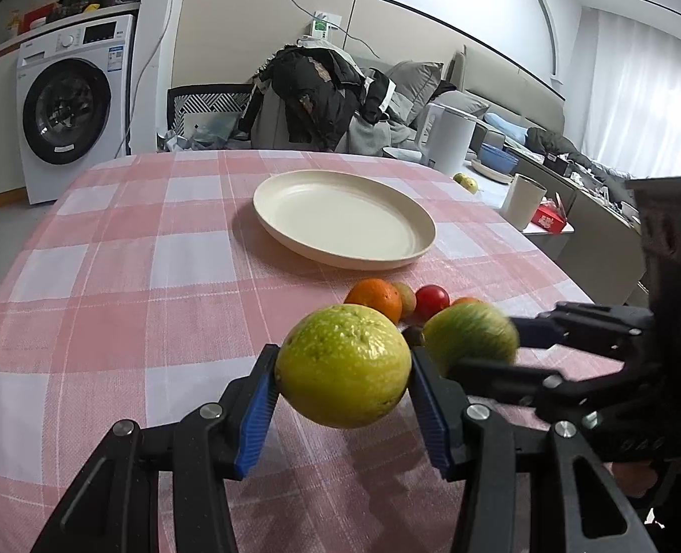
How far is the green fruit at <470, 337> located from the yellow fruit at <343, 365>? Answer in centimeters.
Answer:
It's about 7.8 cm.
How far does the camera sit from the yellow fruit at <343, 365>? Answer in centimeters.
Answer:
I'd estimate 9.5 cm.
Work out how far the green fruit at <470, 337> is from the camera's viewpoint. Answer in centimeters.
Answer:
About 14.0 cm from the camera.
depth check: the point at <240, 80> vs the point at <293, 200>, which is farther
Answer:
The point at <240, 80> is the farther one.
